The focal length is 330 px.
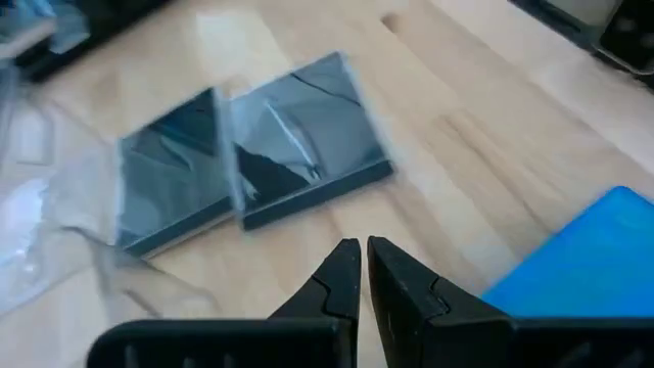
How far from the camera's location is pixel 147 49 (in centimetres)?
40.7

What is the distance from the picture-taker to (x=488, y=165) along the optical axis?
0.224m

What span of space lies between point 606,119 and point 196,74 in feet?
1.195

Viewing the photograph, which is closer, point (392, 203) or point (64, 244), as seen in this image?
point (392, 203)

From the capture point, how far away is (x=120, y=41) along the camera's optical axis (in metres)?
0.436

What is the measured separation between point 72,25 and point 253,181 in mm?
392

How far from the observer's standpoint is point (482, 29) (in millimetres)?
273

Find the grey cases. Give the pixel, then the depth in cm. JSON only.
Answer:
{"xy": [307, 152], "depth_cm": 26.9}

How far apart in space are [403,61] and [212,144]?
185 millimetres

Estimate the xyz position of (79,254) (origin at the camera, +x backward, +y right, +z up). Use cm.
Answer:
(-29.4, -22.5, -5.9)

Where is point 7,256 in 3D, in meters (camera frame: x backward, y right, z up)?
(-0.318, -0.313, -0.066)

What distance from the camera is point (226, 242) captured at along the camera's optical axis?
0.257 m

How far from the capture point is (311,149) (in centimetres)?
26.9

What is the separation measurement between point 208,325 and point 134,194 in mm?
316

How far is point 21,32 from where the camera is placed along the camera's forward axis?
454 millimetres

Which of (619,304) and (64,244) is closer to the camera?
(619,304)

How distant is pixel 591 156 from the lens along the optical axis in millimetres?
208

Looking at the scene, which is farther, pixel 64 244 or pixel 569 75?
pixel 64 244
